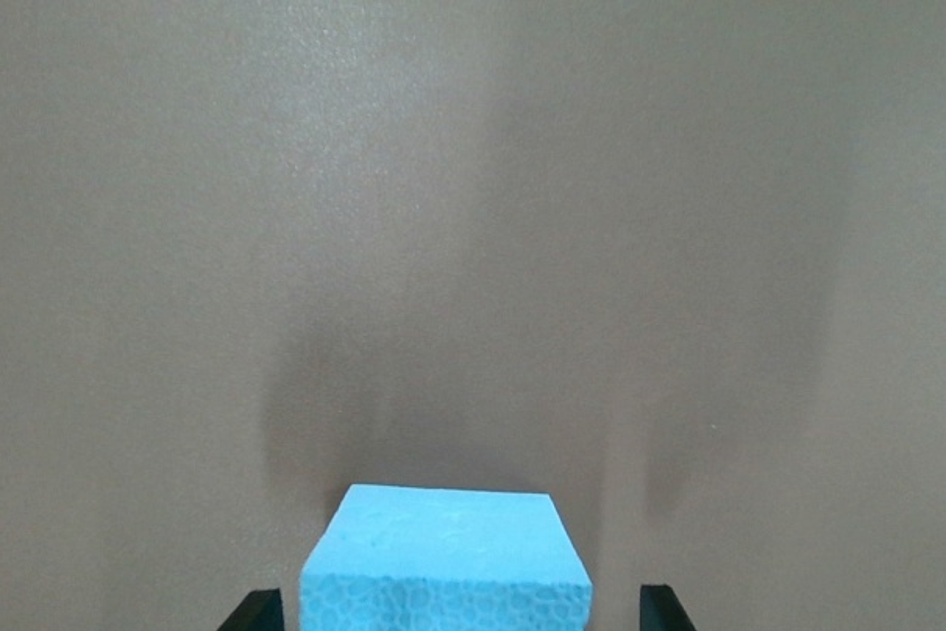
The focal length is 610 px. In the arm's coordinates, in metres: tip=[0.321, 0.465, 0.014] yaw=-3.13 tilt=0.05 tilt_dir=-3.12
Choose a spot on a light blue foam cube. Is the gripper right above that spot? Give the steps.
Light blue foam cube: pixel (444, 614)
Where the gripper would land: (461, 597)
Gap right in the picture ≈ -0.003 m
Gap up in the picture ≈ 0.017 m (measured in the arm's xy plane; from this camera angle, the point appears below the landing spot)
Picture right, in the arm's axes = (cos(yaw), sin(yaw)) = (cos(-3.13), sin(-3.13)) = (-1.000, -0.012)
Picture up, in the arm's axes = (-sin(yaw), cos(yaw)) = (0.012, -1.000)
Move = gap right × picture right + gap up × picture up = -0.003 × (-1.000, -0.012) + 0.017 × (0.012, -1.000) = (0.003, -0.017) m
New position = tip + move = (0.321, 0.465) + (0.003, -0.017) = (0.324, 0.448) m
Length of the move = √(0.003² + (-0.017)²) = 0.017 m
Lined up (within 0.02 m)? 0.017 < 0.02, so yes
